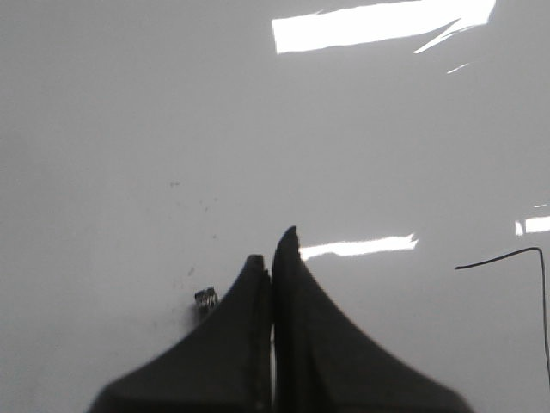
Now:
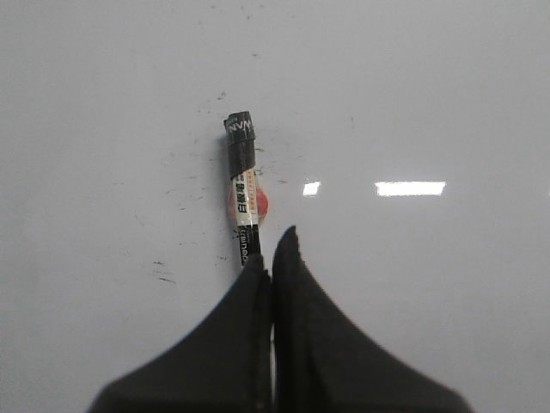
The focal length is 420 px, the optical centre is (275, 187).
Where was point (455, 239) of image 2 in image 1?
hidden
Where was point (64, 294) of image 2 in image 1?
out of view
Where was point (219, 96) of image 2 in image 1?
[189, 269]
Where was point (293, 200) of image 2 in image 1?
hidden
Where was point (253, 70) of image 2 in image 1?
[215, 245]
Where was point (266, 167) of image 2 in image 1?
hidden
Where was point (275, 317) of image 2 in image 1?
on the gripper
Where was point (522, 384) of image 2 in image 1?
out of view
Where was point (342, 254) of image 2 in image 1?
hidden
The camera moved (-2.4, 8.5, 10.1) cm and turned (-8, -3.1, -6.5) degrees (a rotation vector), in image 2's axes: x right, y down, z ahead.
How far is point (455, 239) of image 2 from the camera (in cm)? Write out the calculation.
Match in image 1: hidden, so can't triangulate
Estimated depth ≈ 32.4 cm
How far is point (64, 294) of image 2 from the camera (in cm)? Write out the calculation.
Match in image 1: out of view, so can't triangulate
Estimated depth ≈ 33.5 cm
